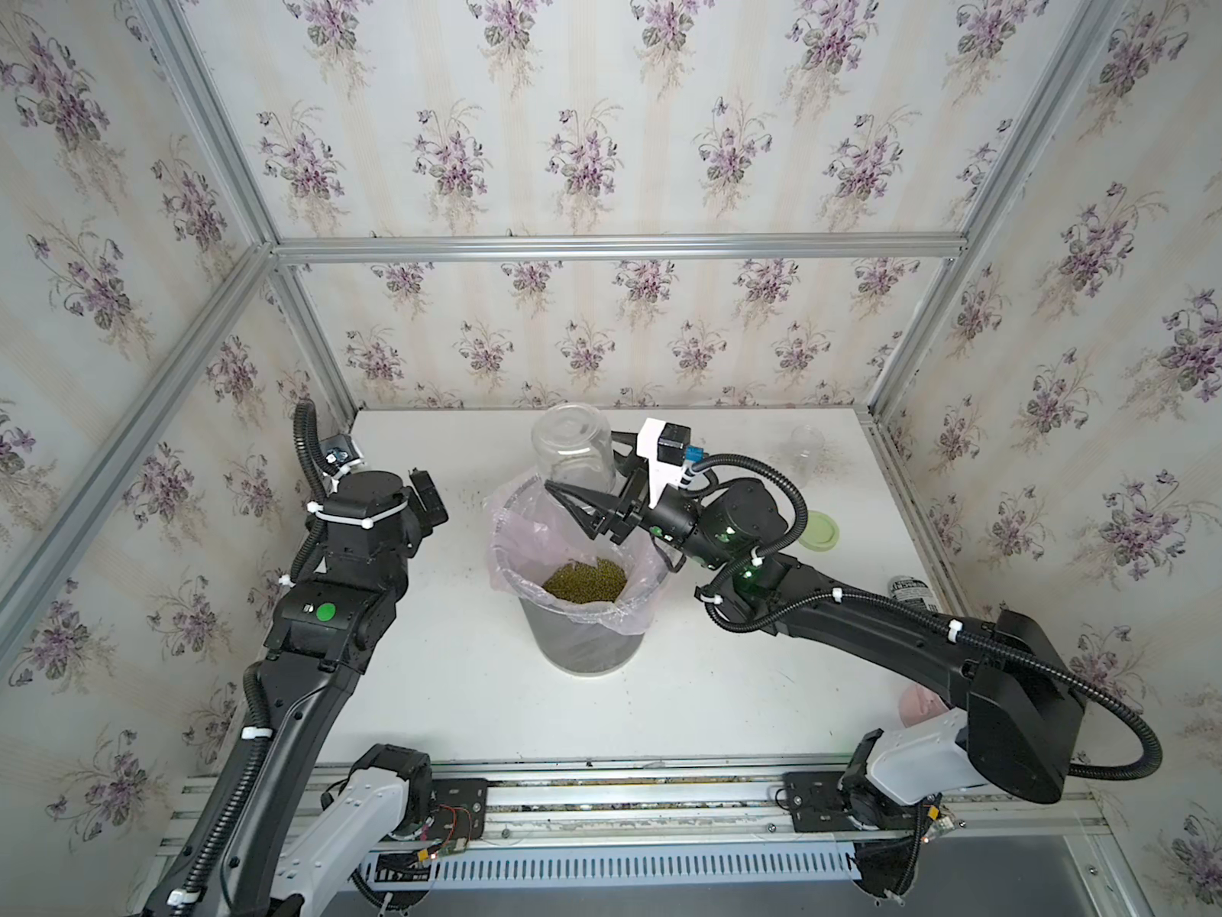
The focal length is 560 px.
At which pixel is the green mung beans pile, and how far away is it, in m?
(599, 580), 0.925 m
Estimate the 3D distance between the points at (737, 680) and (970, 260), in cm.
82.5
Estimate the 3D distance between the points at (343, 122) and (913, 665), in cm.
100.8
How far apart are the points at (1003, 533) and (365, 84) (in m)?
1.217
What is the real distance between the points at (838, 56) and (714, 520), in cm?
71.8
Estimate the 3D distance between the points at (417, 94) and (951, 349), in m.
1.012
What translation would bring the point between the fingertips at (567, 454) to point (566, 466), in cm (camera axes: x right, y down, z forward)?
-0.4, 1.4, 4.0
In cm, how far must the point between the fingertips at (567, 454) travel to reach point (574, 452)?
6.1
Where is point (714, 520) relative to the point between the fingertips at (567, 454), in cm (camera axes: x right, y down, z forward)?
14.7, 6.6, -6.6
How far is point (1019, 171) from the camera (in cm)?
86.3
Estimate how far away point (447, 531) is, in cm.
66.2
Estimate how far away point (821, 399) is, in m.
1.283
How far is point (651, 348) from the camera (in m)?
1.163
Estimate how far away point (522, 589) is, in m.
0.671
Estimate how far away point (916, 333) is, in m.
1.114
